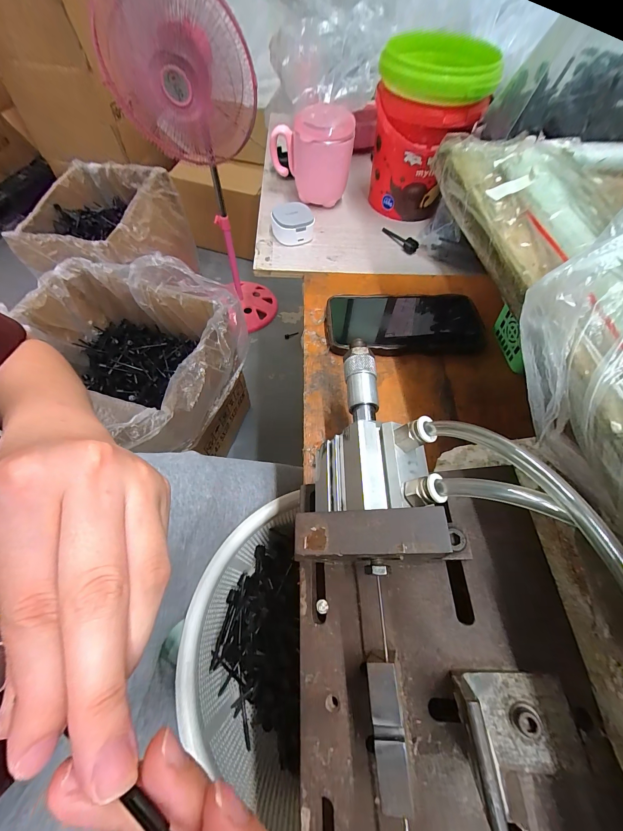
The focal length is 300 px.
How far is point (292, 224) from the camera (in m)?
0.390
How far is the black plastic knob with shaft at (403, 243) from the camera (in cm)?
41.8
